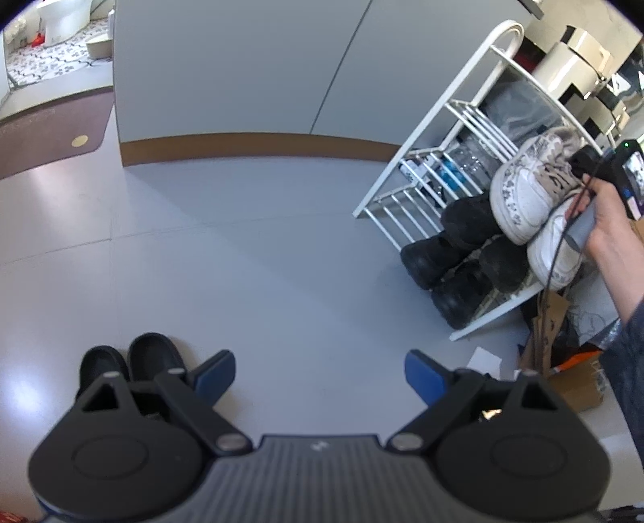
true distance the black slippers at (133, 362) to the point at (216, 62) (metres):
0.59
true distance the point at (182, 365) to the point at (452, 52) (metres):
0.95
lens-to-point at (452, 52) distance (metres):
0.55
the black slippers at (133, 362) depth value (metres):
0.40
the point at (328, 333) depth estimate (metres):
0.59
